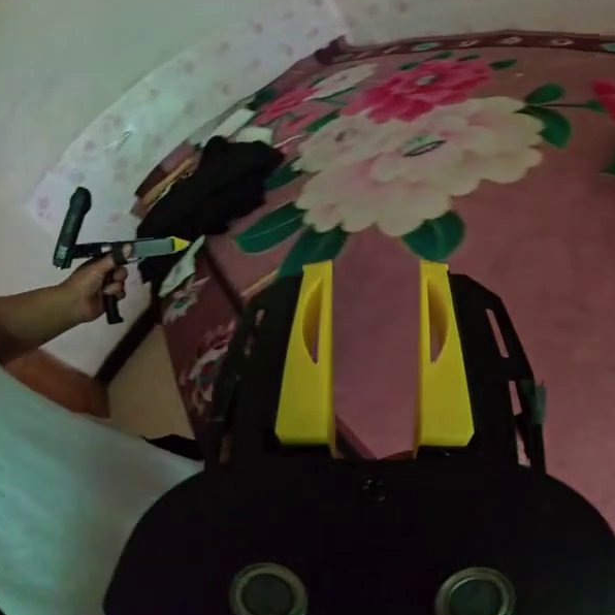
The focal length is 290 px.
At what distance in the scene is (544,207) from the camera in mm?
386

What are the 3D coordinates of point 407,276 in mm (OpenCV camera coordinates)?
(170, -53, 477)

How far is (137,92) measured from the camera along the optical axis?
158.3 cm

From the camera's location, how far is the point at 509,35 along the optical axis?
2.744 ft

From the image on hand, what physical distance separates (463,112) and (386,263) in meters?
0.604

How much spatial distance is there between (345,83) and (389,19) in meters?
0.875

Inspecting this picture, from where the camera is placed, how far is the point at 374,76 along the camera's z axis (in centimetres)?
116.8

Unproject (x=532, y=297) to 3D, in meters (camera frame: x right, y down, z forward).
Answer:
(0.325, -0.005, 0.338)

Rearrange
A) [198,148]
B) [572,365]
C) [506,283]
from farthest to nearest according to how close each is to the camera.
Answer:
1. [198,148]
2. [506,283]
3. [572,365]

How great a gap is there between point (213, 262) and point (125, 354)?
2688 mm

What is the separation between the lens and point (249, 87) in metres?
1.824

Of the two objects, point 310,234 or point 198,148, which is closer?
point 310,234

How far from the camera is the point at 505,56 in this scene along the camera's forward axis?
2.434ft

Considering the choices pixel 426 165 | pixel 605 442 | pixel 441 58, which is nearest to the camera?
pixel 605 442

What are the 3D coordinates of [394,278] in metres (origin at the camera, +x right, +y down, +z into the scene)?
(0.151, -0.050, 0.488)

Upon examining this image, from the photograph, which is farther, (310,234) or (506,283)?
(310,234)

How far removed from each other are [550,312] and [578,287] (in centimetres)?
6.5

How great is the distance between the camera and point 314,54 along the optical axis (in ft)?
5.879

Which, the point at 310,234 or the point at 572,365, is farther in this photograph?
the point at 310,234

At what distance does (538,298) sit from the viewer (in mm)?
332

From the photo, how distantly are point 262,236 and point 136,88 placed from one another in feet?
6.371

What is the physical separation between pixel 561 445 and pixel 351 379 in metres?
0.307

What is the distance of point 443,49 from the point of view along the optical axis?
1047 mm
